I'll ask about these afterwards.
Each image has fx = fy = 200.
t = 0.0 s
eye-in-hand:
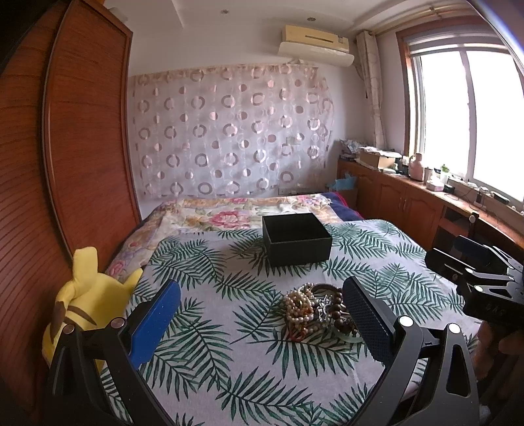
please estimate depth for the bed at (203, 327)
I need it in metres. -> approximately 0.26 metres
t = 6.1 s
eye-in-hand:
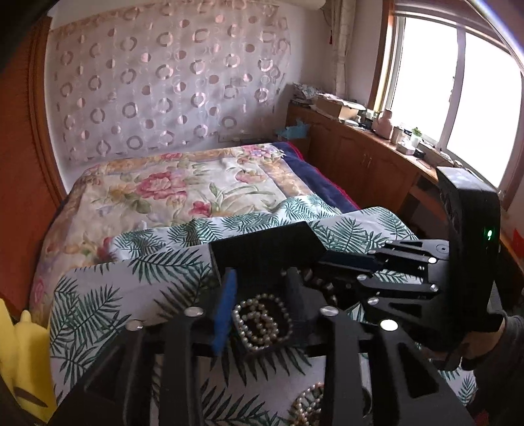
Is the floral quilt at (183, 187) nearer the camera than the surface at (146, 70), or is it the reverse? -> the floral quilt at (183, 187)
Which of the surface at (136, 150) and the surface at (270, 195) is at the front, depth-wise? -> the surface at (270, 195)
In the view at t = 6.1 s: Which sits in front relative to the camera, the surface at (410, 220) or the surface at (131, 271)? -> the surface at (131, 271)
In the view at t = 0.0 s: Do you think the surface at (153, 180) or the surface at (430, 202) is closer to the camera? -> the surface at (430, 202)
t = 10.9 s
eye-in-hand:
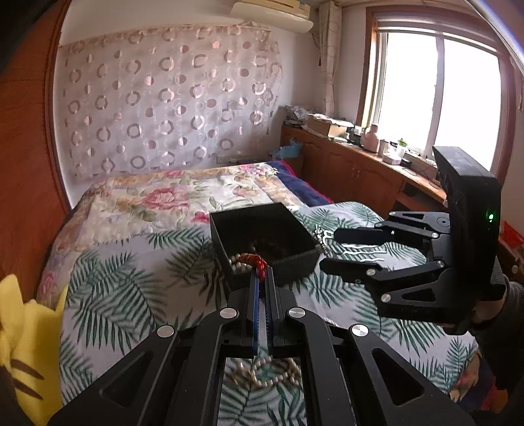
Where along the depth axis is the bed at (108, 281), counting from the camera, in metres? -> approximately 0.23 metres
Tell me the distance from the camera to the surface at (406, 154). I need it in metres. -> approximately 1.29 metres
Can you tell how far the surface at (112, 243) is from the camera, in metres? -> approximately 0.30 metres
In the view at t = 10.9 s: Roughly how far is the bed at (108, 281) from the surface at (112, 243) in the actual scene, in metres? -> approximately 0.09 metres
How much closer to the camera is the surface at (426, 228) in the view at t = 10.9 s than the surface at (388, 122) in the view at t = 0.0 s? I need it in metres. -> 1.59 metres
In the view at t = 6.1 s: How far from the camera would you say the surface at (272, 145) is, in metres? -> approximately 1.35 metres
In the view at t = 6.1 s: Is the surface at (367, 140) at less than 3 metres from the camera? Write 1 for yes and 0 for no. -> 1
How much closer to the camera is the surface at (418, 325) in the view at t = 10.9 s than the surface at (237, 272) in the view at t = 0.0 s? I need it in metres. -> 0.17 metres
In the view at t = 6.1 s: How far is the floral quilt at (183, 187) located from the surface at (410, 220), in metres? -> approximately 1.71 metres
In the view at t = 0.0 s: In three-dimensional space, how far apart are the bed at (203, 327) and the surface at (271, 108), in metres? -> approximately 2.17 metres
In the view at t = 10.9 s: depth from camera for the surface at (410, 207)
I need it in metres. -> approximately 1.06 metres
